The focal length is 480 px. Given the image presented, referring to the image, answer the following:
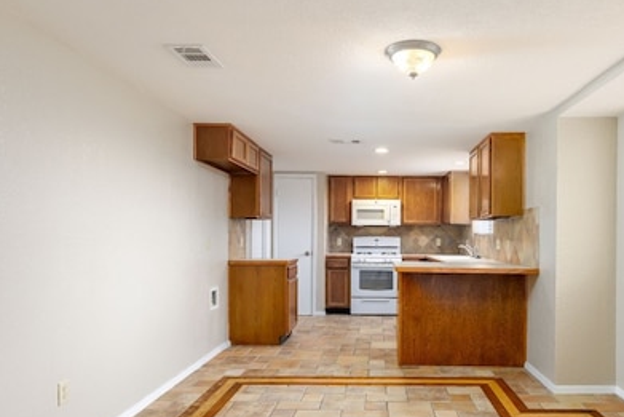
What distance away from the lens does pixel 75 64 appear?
2729mm

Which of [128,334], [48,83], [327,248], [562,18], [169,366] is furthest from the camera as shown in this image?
[327,248]

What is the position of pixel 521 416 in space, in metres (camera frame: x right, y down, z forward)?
(1.36, 1.35, 2.86)

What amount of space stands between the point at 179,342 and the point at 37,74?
2.25 m

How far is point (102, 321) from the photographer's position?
290 cm

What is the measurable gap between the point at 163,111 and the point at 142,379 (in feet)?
6.24

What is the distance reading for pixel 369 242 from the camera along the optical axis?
7404 millimetres

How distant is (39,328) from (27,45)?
1289mm

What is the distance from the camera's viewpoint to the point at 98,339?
285cm

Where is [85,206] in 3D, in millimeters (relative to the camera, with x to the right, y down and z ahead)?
(-1196, 3, 2779)

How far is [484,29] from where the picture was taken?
7.07 feet

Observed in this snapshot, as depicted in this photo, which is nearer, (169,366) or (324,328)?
(169,366)

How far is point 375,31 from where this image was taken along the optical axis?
2240 mm

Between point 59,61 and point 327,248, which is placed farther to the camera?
point 327,248

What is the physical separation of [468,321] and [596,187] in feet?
5.28

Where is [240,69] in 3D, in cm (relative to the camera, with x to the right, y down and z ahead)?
(-39, -78, 286)

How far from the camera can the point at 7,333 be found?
2.21 meters

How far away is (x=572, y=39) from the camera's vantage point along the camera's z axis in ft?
7.19

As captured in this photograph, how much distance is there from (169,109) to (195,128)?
18.8 inches

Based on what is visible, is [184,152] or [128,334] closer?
[128,334]

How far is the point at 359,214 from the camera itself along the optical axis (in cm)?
731

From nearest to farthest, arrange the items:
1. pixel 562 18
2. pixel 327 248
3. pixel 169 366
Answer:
pixel 562 18, pixel 169 366, pixel 327 248

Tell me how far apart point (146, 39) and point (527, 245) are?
3.27m
